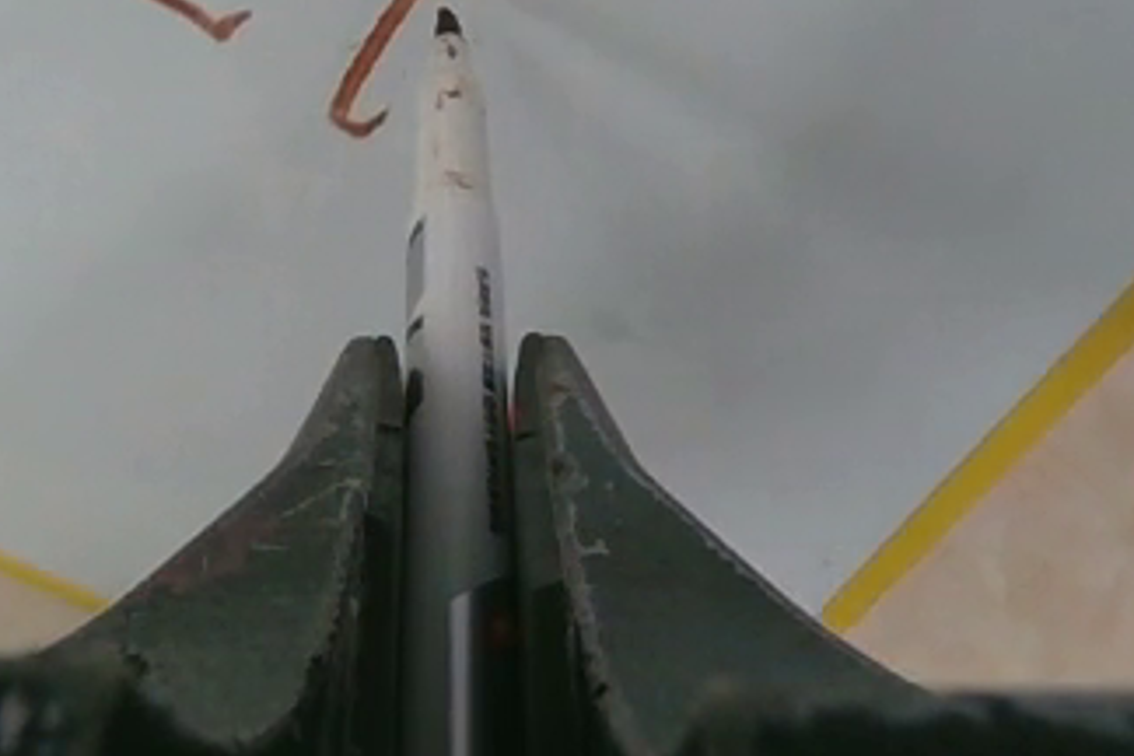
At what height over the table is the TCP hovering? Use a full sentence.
To bring its tips level with the table, the hand must descend 21.5 cm.
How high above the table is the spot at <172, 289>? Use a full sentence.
Measured up from the table, the spot at <172, 289> is at 10.9 cm.
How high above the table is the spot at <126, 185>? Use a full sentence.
The spot at <126, 185> is 12.3 cm above the table.
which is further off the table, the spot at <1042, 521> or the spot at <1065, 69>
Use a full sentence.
Of the spot at <1042, 521> and the spot at <1065, 69>, the spot at <1065, 69> is higher.
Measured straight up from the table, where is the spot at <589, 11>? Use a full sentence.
The spot at <589, 11> is 17.0 cm above the table.
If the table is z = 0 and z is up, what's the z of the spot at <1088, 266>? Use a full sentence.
Measured up from the table, the spot at <1088, 266> is at 16.5 cm.
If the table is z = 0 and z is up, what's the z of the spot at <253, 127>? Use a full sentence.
The spot at <253, 127> is 13.9 cm above the table.
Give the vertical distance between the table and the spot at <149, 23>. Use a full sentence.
Relative to the table, the height of the spot at <149, 23> is 14.7 cm.
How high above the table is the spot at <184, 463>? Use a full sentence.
Measured up from the table, the spot at <184, 463> is at 7.3 cm.
